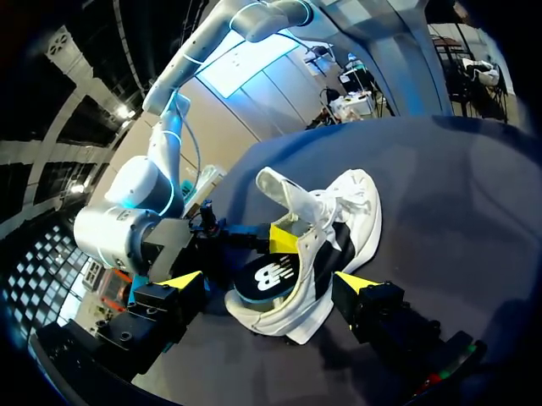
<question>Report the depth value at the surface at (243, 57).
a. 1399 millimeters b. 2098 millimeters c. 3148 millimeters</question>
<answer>a. 1399 millimeters</answer>
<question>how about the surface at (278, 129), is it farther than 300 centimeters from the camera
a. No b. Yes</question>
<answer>a. No</answer>
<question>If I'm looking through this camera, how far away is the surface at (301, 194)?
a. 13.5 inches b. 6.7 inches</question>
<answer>b. 6.7 inches</answer>
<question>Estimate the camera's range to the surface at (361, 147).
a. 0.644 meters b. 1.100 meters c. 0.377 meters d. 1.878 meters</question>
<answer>c. 0.377 meters</answer>
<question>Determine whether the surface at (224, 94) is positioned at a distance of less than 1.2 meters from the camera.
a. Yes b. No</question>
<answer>b. No</answer>
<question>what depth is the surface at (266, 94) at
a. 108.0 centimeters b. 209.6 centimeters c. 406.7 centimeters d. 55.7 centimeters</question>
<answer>b. 209.6 centimeters</answer>
